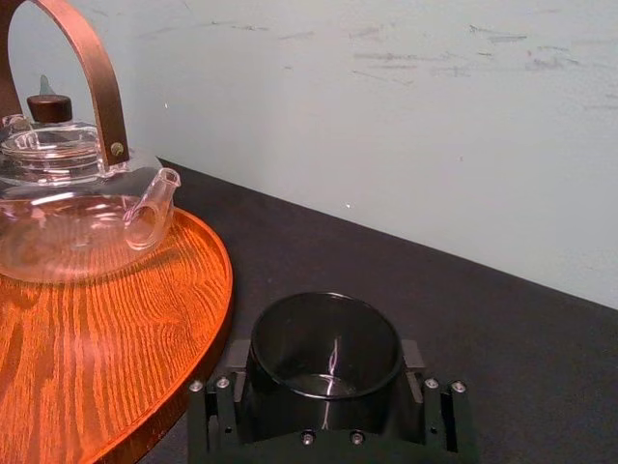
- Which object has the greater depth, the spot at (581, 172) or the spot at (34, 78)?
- The spot at (34, 78)
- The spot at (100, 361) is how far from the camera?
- 0.221 meters
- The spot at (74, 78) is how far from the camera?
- 0.634 meters
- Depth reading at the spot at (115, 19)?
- 0.523 meters
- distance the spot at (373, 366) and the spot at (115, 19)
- 0.582 meters
